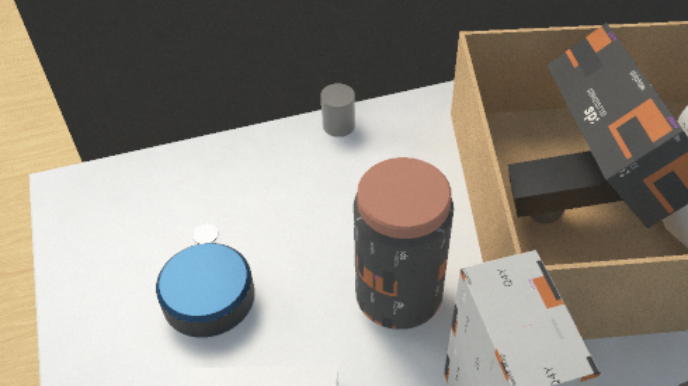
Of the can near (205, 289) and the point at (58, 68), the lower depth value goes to the can near (205, 289).
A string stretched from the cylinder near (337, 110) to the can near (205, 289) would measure 9.8 inches.
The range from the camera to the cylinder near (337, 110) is 32.7 inches.
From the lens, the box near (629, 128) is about 24.6 inches away.
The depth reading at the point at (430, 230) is 23.5 inches.
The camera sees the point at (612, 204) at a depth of 31.0 inches.
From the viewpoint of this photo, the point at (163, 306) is 27.2 inches away.
